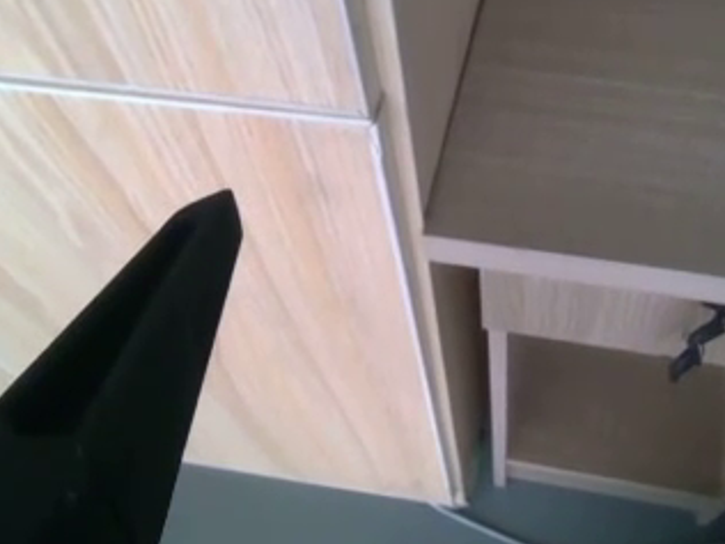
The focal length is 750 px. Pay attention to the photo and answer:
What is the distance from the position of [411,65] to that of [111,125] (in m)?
0.148

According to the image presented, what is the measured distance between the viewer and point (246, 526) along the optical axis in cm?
110.9

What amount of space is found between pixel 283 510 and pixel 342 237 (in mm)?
784

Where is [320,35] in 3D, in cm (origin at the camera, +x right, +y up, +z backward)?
(-1.5, 9.0, -28.8)

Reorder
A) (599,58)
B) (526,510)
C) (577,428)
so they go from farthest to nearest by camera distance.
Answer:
1. (526,510)
2. (577,428)
3. (599,58)

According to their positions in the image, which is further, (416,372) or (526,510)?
(526,510)

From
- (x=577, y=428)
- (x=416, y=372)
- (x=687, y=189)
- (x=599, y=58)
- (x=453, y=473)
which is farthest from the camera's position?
(x=577, y=428)

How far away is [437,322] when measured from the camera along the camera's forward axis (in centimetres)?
52.4

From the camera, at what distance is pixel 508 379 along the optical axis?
689 millimetres

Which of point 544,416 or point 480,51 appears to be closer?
point 480,51

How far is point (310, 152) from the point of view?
35.6 centimetres

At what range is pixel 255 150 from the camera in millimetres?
365

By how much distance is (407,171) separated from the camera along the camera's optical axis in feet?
1.251

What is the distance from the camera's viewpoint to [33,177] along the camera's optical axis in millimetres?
441

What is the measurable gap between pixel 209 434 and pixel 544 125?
61.5 centimetres

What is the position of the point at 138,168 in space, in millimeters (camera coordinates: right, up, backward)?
(-113, 53, -403)

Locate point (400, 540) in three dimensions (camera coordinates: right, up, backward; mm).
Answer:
(57, -374, -1062)

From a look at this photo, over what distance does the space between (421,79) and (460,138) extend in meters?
0.096

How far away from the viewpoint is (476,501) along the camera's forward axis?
106.6cm

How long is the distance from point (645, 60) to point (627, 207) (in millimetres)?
118

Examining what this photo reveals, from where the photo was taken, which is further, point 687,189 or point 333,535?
point 333,535

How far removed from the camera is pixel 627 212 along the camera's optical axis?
1.361ft

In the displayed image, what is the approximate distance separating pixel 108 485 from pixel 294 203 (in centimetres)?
31.1
